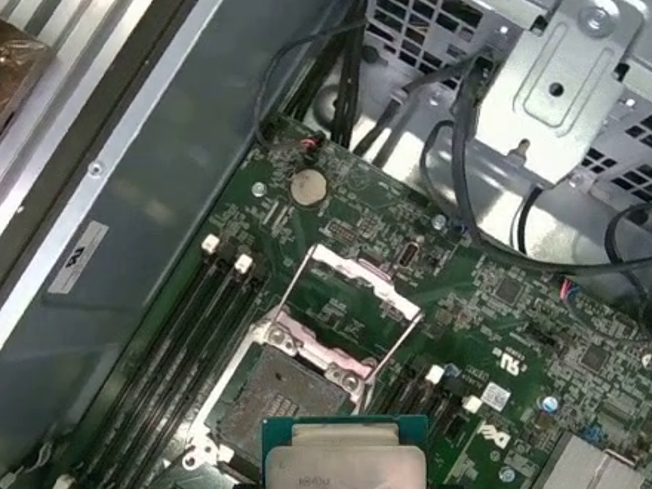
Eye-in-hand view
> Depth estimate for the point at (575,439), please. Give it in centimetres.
30.2 cm
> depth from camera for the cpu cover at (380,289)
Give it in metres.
0.274 m
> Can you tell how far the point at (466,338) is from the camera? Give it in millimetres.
318 mm
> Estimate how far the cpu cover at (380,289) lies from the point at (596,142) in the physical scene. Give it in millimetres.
139 mm
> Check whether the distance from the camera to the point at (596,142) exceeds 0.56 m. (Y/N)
N
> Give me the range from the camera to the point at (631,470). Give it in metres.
0.301 m
